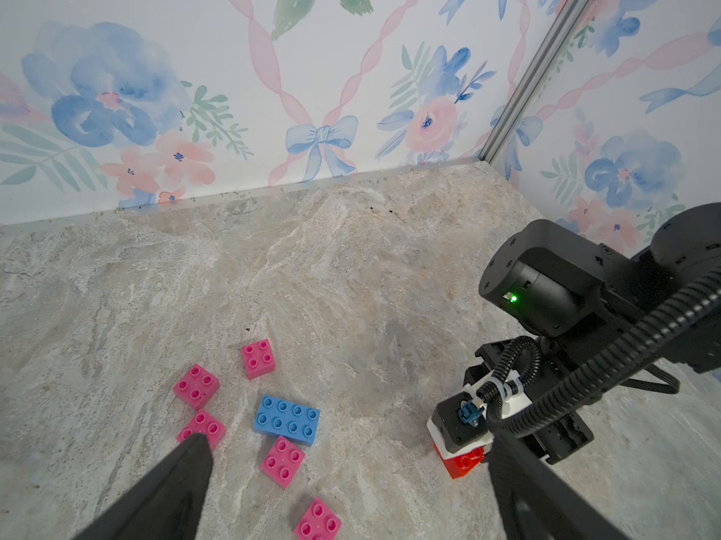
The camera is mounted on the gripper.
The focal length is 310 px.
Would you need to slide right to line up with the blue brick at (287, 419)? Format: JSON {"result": false}
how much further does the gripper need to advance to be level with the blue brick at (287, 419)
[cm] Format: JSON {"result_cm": 16.1}
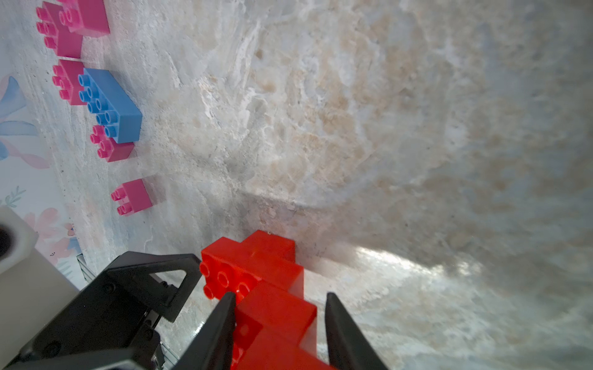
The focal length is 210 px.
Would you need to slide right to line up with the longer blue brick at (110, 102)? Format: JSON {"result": false}
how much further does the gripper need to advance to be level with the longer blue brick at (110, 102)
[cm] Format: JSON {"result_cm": 13.0}
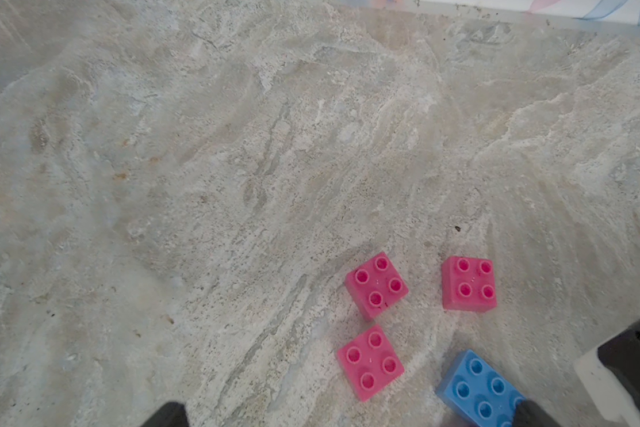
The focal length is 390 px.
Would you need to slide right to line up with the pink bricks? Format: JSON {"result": true}
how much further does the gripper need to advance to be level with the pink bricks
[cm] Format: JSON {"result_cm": 10.7}
